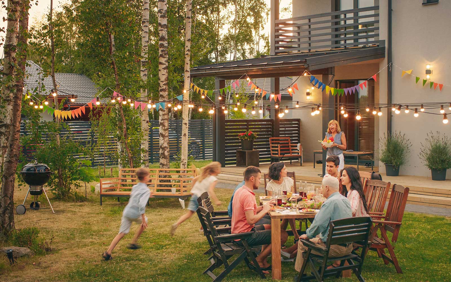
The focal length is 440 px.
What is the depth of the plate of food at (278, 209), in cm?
568.8
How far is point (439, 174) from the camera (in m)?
10.914
